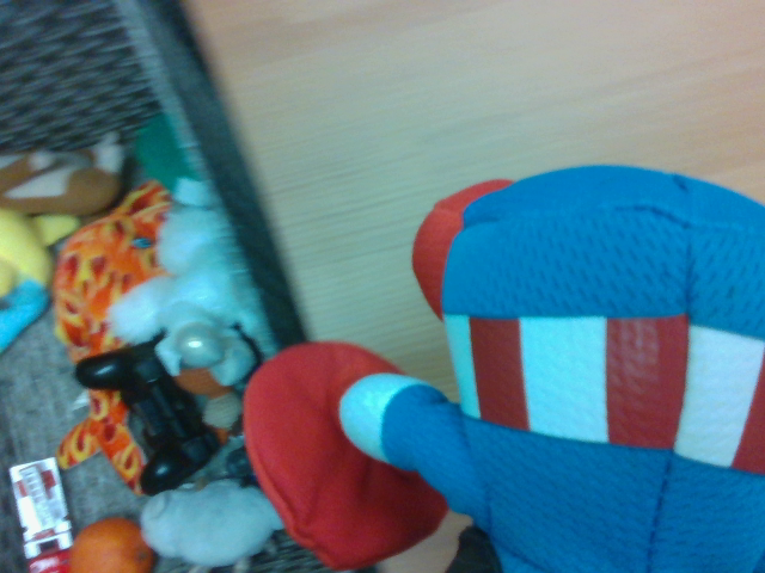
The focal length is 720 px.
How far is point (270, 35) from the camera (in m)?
0.322
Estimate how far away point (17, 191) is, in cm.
71.7
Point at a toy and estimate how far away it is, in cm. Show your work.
Position in the image: (221, 524)
Endpoints: (143, 511), (273, 531)
Size in the image = √((273 − 143)² + (531 − 511)²) = 132 px
True size ≈ 13.2 cm
Distance from the camera = focal length × true size ÷ size in the image = 720 × 13.2 ÷ 132 = 72.0 cm
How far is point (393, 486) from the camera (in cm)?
20.7
